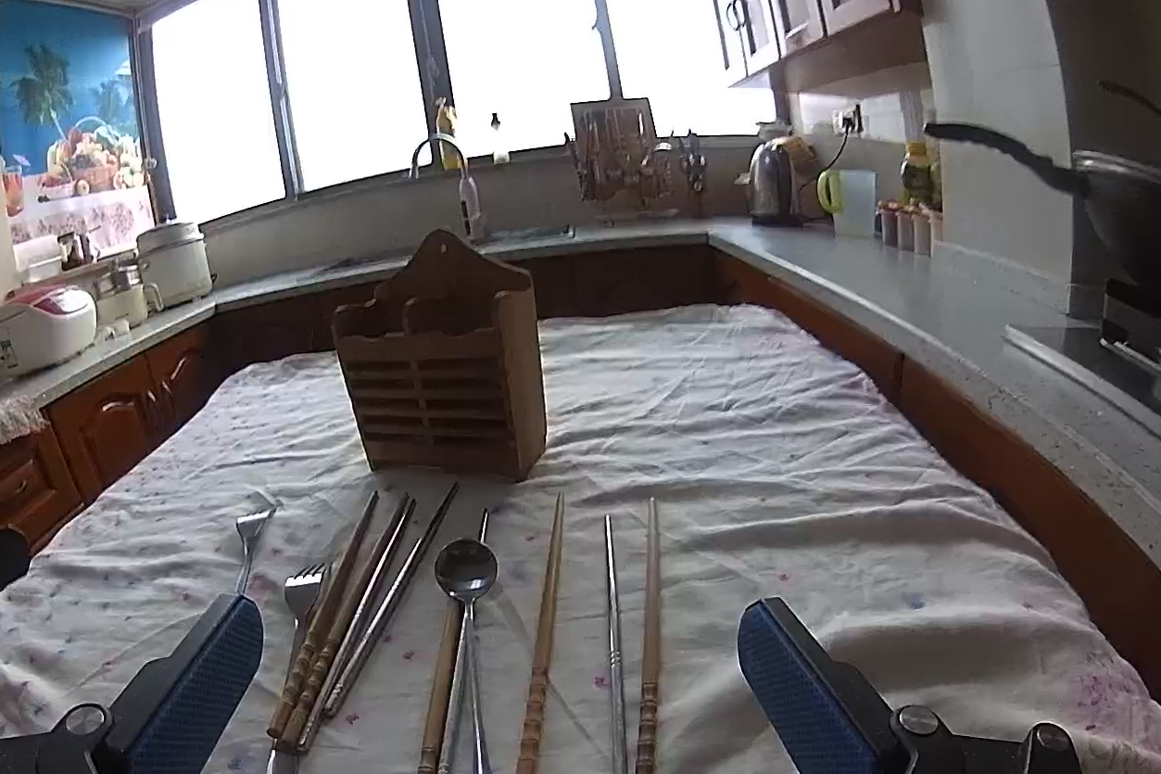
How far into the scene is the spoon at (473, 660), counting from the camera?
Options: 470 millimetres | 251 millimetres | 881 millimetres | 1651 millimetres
251 millimetres
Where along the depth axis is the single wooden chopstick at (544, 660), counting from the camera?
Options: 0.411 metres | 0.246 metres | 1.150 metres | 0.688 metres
0.246 metres
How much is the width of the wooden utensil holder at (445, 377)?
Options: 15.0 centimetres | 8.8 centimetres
15.0 centimetres
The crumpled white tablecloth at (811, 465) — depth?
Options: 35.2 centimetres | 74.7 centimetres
35.2 centimetres
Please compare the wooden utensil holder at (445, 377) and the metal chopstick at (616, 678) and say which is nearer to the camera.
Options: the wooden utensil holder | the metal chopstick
the metal chopstick
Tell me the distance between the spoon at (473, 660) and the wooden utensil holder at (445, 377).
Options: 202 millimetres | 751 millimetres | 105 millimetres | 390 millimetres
202 millimetres
